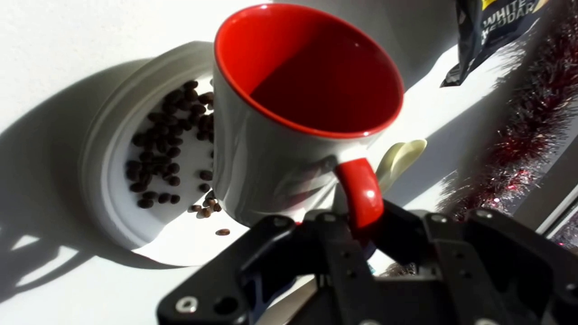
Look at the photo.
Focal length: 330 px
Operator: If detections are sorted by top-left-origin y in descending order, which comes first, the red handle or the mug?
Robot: The red handle.
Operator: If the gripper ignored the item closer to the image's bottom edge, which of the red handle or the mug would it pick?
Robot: The mug.
